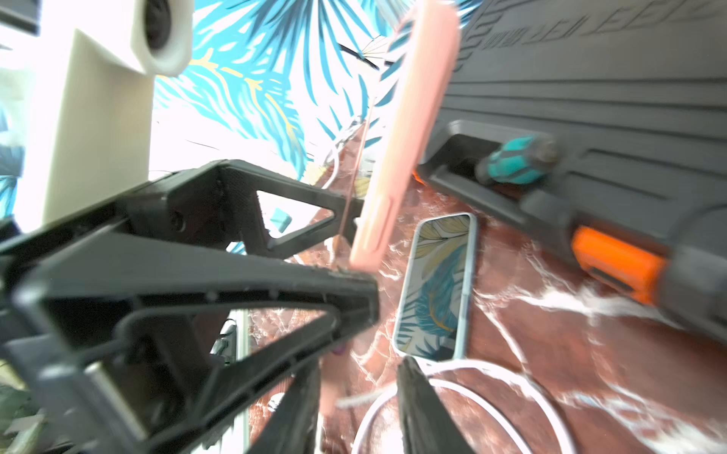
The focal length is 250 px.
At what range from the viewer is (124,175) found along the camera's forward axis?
0.098 meters

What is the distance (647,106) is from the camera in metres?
0.151

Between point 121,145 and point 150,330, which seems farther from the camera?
point 121,145

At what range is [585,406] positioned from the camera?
16.4cm

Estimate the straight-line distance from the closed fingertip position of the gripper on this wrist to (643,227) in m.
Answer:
0.153

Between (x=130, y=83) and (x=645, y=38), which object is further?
(x=645, y=38)

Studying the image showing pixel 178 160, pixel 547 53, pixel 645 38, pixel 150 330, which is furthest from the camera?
pixel 178 160

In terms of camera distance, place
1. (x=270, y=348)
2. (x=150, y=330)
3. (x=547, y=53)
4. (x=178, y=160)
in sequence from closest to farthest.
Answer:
1. (x=150, y=330)
2. (x=270, y=348)
3. (x=547, y=53)
4. (x=178, y=160)

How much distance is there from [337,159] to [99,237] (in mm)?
586

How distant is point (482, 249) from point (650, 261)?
0.139 meters

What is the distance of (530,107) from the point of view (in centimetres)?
21.0

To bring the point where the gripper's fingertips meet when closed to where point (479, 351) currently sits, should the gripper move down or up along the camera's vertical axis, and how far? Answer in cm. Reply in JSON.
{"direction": "down", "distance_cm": 5.3}

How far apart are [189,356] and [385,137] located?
0.084 metres

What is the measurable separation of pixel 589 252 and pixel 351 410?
259 mm

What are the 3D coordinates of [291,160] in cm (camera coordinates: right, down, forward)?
(-17.3, -15.5, 67.4)

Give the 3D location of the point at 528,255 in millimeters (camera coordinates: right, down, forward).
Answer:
(155, 27, 231)

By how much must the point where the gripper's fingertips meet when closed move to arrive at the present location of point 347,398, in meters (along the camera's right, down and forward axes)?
(-0.012, 0.134, 0.193)

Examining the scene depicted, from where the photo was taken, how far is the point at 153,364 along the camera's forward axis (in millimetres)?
73

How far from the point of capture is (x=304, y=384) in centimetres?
7.7

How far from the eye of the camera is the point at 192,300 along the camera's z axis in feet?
0.213

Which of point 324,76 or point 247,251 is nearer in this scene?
point 247,251

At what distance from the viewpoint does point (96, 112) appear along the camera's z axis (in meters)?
0.079

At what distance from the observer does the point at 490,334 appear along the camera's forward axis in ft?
0.726

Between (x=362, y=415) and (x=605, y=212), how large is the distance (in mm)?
265

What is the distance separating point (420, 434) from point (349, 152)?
0.584 metres

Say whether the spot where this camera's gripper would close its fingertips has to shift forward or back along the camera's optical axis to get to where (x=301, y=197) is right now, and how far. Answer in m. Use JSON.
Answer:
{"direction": "forward", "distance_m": 0.054}

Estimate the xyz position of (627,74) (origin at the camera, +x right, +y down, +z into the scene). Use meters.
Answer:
(0.179, -0.092, 0.168)
